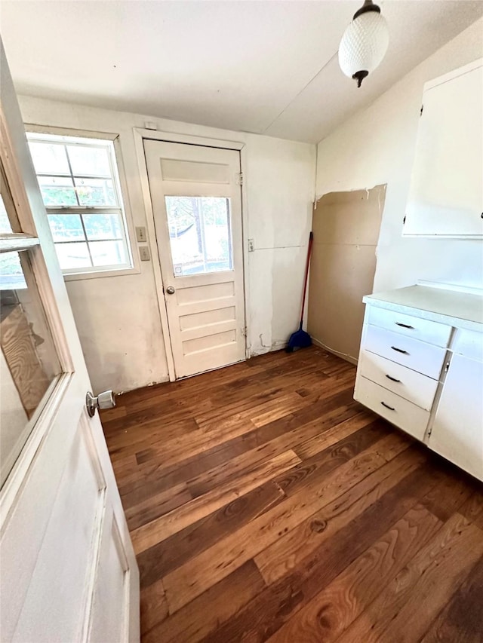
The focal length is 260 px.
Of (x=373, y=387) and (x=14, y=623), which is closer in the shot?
(x=14, y=623)

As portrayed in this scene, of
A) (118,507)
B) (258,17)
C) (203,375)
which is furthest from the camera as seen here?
(203,375)

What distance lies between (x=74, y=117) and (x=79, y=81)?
0.86 feet

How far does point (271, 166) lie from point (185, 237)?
1086 millimetres

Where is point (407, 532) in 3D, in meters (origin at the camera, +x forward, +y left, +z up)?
(1.20, -0.77, -0.98)

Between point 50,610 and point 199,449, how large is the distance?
4.55 ft

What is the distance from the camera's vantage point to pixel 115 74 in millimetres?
1454

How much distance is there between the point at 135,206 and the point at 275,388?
6.10 ft

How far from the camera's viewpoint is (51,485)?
16.0 inches

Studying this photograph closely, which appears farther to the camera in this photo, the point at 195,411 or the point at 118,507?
the point at 195,411

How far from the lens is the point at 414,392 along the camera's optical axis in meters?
1.53

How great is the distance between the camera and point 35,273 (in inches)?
21.9

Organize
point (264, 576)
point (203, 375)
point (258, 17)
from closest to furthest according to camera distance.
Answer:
point (264, 576)
point (258, 17)
point (203, 375)

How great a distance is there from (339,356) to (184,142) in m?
2.45

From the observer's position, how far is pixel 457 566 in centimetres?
108

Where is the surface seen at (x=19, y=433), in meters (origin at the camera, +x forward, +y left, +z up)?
(0.42, 0.36, -0.18)

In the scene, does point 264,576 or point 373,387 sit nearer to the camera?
point 264,576

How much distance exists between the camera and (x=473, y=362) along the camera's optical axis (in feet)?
4.10

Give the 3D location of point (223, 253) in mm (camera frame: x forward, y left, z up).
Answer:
(2395, 164, 628)

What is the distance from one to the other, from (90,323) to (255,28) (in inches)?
82.0

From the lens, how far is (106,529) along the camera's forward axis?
69 centimetres

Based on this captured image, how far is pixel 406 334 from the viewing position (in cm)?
150

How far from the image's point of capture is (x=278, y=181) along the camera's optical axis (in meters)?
2.50
